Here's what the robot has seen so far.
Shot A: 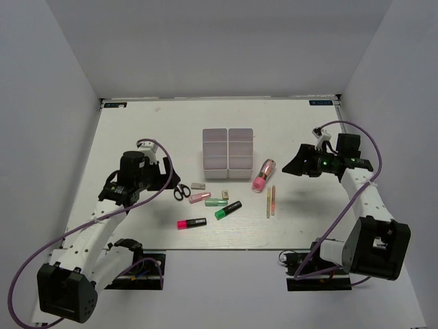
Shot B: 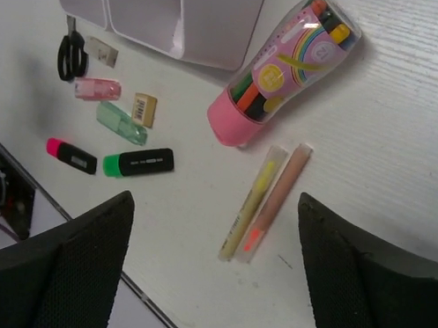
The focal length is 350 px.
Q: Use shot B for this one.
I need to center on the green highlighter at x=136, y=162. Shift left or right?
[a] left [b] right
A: a
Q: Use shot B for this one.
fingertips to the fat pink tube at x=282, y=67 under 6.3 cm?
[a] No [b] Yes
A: a
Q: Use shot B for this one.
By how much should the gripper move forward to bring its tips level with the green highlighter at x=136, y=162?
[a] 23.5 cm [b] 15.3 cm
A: b
